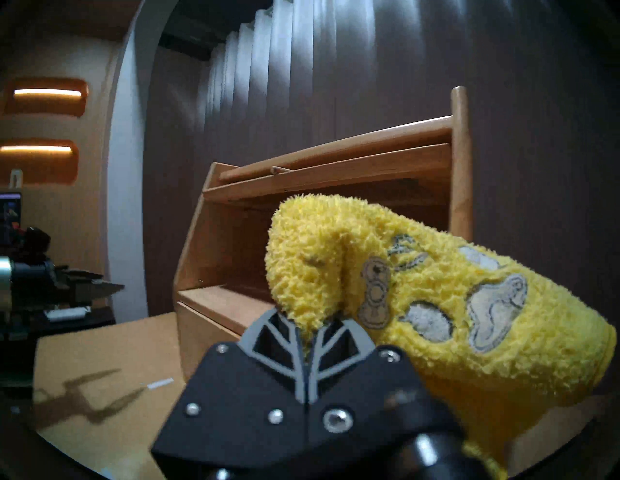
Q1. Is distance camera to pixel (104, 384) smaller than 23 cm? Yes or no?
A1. No.

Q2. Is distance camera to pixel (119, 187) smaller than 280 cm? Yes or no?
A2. Yes.

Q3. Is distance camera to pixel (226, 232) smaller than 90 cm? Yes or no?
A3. Yes.

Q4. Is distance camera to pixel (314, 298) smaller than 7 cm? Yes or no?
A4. No.

